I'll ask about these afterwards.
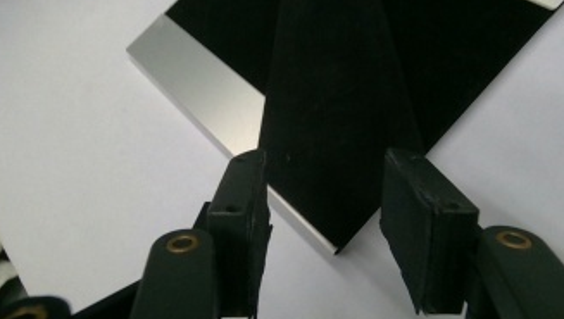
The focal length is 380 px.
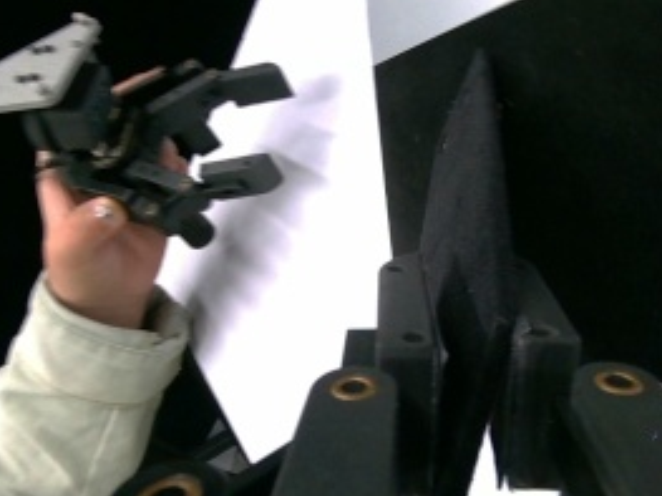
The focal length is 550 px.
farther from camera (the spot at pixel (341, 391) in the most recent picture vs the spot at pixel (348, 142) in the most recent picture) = the spot at pixel (348, 142) in the most recent picture
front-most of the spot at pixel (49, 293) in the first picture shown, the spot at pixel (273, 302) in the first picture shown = the spot at pixel (273, 302) in the first picture shown
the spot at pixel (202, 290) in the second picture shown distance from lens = 0.448 m
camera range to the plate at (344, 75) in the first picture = 0.161 m
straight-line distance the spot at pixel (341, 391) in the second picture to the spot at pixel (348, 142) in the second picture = 0.270 m
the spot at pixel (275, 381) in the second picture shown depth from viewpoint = 0.323 m
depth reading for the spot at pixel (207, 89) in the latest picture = 0.345 m
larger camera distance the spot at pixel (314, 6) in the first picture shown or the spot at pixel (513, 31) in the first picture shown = the spot at pixel (314, 6) in the first picture shown
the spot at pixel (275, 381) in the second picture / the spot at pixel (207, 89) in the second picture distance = 0.180 m
